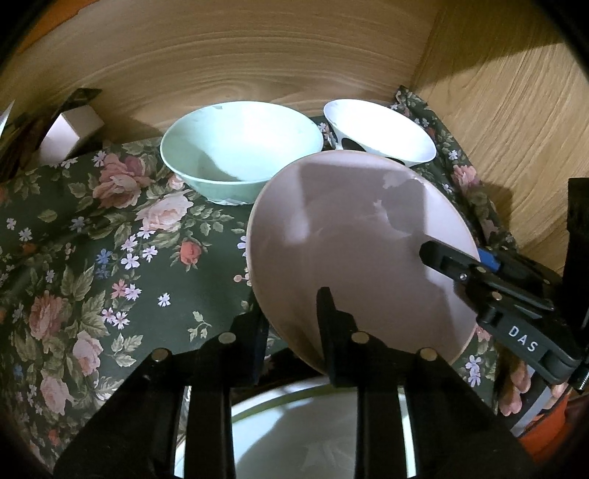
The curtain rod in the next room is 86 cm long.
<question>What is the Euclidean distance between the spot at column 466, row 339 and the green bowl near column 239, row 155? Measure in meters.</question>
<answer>0.255 metres</answer>
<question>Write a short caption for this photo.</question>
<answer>Gripper holding a pink dish</answer>
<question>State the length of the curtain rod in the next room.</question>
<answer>86 cm</answer>
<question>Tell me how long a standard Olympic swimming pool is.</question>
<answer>A standard Olympic swimming pool is 50 metres long.</answer>
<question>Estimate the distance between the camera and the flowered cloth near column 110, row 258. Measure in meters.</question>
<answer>0.137 metres</answer>
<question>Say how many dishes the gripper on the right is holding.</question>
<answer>The gripper is holding one dish.</answer>
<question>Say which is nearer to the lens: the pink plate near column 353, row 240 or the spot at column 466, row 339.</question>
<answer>The spot at column 466, row 339</answer>
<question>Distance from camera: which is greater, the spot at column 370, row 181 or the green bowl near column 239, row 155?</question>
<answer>The green bowl near column 239, row 155</answer>
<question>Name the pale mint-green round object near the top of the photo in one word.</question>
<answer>Bowl</answer>
